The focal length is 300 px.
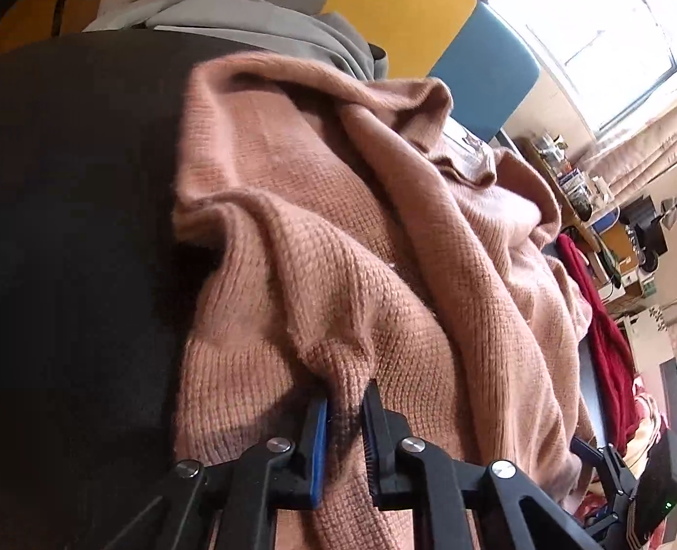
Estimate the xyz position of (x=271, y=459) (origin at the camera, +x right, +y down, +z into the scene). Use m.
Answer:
(-0.018, 0.047, 0.065)

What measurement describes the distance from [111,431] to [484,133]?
1196 millimetres

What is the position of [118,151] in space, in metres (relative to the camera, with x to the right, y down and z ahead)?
(-0.146, -0.088, 0.148)

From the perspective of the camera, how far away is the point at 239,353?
4.25 inches

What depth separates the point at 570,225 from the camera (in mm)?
991

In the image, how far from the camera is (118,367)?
0.325ft

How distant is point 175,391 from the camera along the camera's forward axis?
0.11 metres

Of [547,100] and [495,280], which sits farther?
[547,100]

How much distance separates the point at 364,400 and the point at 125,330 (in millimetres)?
109

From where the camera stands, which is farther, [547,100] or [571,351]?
[547,100]

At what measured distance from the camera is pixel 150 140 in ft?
0.54

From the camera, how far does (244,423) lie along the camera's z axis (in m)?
0.10

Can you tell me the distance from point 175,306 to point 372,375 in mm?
95

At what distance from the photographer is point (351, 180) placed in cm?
16.1

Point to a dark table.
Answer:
(59, 212)

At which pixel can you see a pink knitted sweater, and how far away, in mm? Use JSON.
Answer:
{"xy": [339, 270], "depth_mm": 118}

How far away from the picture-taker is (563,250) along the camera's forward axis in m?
0.50

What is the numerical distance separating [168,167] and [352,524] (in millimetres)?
218

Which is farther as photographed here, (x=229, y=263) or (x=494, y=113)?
(x=494, y=113)
